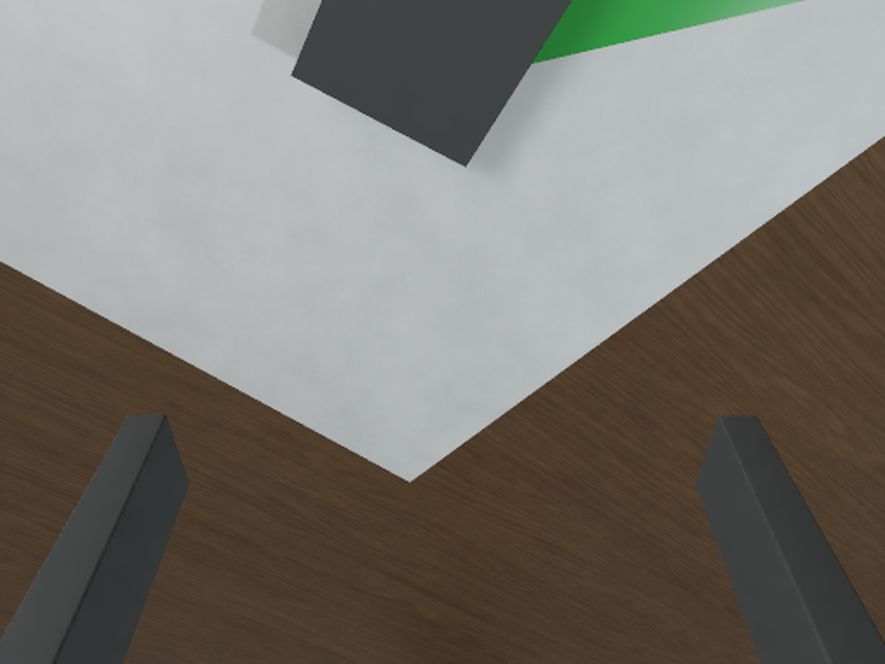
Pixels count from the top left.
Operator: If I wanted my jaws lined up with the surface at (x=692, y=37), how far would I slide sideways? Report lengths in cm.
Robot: For the surface at (x=692, y=37): 14.3 cm right.
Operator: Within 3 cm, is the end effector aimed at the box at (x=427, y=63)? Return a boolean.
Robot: True
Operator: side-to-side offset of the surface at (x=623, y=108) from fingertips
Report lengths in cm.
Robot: It's 11.1 cm right.
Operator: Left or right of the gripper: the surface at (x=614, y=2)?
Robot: Right.
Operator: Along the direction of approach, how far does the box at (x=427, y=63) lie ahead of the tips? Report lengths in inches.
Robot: Still 11.8 in.
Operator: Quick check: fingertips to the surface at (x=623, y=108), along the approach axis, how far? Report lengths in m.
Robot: 0.331 m or so.
